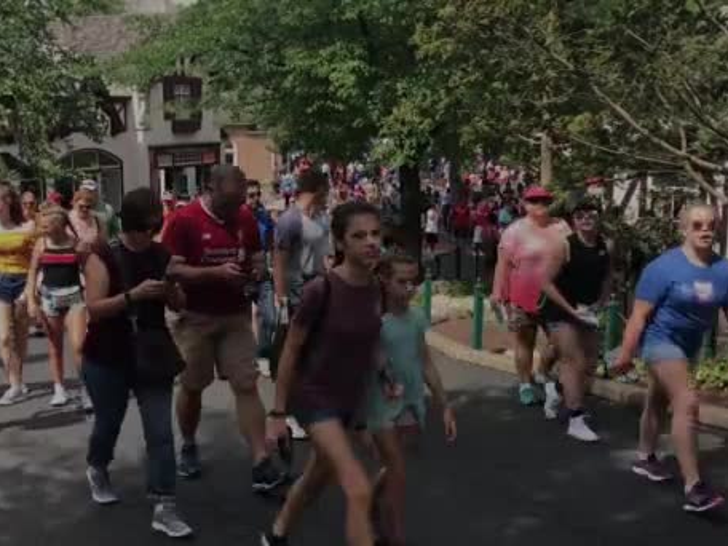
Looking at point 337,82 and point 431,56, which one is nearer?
point 431,56

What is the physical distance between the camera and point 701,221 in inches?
231

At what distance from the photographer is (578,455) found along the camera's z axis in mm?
7101

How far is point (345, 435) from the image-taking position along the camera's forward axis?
186 inches

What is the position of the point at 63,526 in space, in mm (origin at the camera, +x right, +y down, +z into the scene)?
(-1546, 1300, 5811)

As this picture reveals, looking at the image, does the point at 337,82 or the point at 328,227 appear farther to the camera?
the point at 337,82

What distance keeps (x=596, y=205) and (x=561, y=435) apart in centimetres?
157

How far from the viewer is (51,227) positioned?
8.15 m

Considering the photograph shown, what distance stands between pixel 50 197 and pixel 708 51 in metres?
5.63

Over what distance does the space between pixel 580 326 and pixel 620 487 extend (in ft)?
4.34

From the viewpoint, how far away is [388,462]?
4.98m

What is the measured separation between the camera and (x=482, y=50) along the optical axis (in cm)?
968

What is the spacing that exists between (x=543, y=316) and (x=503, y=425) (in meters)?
0.87

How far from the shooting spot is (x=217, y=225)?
600 cm

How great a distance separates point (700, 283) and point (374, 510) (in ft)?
6.84

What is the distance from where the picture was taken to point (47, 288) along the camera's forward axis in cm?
821

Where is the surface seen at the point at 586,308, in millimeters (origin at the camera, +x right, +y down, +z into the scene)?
(1463, 236, 7462)

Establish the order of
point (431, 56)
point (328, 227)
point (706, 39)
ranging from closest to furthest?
point (328, 227) < point (706, 39) < point (431, 56)

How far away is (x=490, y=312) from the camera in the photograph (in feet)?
45.4

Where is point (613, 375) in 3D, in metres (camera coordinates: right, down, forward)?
(1.99, 0.82, 9.04)

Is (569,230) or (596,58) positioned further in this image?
(596,58)

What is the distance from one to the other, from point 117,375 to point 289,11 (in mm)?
10849

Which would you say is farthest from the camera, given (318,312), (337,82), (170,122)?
(170,122)
